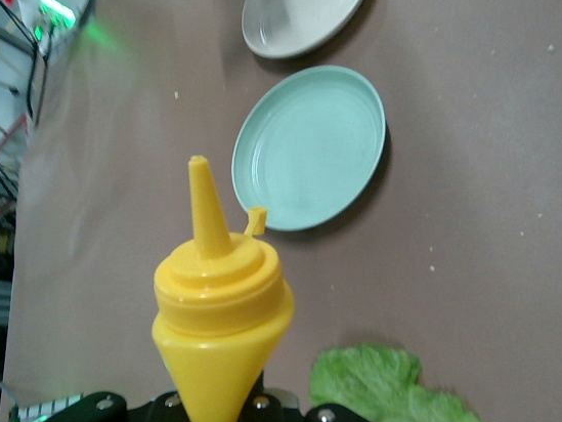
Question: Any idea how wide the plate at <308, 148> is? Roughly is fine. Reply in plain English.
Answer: I'd estimate 20 cm.

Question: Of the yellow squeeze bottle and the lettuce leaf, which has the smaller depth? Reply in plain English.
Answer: That would be the yellow squeeze bottle.

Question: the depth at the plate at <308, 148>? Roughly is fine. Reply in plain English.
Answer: Estimated at 47 cm.

